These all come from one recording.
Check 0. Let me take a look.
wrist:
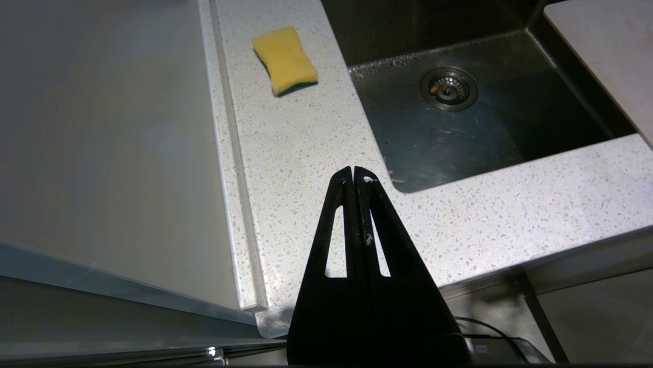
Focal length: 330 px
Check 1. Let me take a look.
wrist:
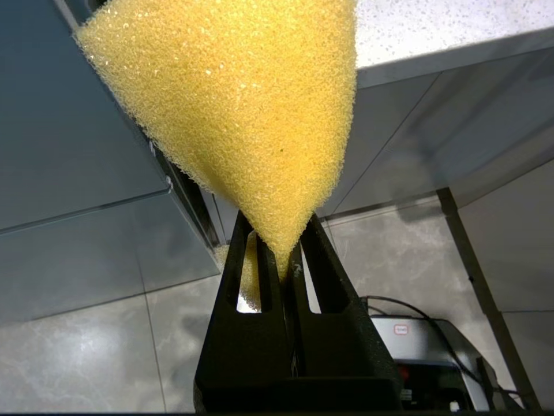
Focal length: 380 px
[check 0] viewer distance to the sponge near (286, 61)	0.427 m
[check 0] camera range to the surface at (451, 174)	0.606 m
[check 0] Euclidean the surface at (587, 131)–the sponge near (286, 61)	0.578 m
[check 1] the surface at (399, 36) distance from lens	0.374 m
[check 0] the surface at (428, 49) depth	0.733 m
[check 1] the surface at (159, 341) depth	1.035 m
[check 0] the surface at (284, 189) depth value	0.363 m
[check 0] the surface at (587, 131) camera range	0.616 m
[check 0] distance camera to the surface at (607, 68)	0.416 m
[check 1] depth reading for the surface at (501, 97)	0.524 m
